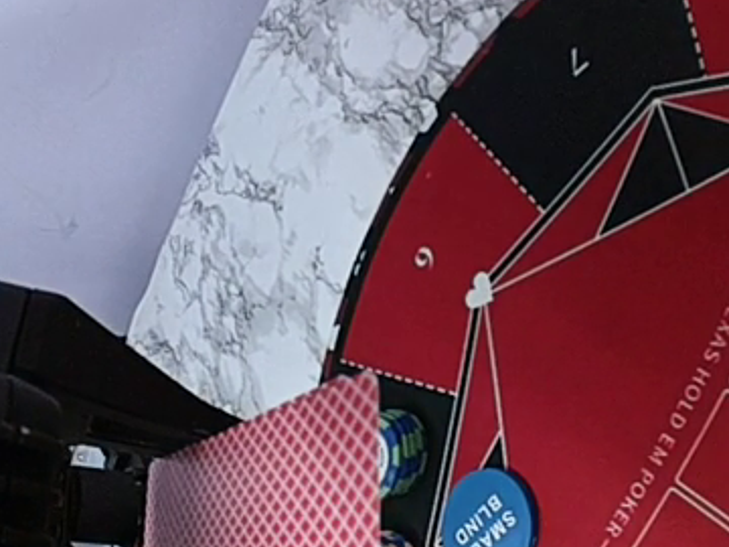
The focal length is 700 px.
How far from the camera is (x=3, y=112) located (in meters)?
0.558

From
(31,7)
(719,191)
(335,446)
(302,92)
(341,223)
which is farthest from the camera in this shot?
(31,7)

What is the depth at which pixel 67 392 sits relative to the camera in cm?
14.1

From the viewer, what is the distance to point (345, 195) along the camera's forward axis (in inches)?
16.21

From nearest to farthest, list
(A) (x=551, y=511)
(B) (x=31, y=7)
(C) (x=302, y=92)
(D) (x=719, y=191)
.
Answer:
(D) (x=719, y=191) < (A) (x=551, y=511) < (C) (x=302, y=92) < (B) (x=31, y=7)

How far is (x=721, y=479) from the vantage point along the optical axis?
198mm

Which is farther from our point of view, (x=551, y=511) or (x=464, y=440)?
(x=464, y=440)

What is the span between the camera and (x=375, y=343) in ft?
1.161

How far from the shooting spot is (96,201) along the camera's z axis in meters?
0.636

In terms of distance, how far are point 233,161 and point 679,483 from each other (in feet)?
1.418

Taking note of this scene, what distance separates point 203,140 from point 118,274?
6.34 inches

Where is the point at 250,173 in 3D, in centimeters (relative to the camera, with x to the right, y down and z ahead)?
(-8.6, -7.6, 52.1)

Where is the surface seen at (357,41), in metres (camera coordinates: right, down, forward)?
(-0.004, -0.154, 0.447)

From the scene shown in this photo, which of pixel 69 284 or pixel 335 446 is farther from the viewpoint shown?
pixel 69 284

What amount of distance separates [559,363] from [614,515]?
0.064 metres

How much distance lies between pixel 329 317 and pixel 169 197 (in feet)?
1.108

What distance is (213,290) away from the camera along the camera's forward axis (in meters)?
0.524

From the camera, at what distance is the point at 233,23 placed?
612 millimetres

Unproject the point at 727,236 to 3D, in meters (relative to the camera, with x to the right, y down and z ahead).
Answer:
(0.124, -0.013, 0.217)

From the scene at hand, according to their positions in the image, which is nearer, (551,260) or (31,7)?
(551,260)

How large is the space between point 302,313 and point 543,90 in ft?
0.642

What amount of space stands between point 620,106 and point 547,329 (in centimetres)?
9.5

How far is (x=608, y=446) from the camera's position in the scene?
0.773 ft
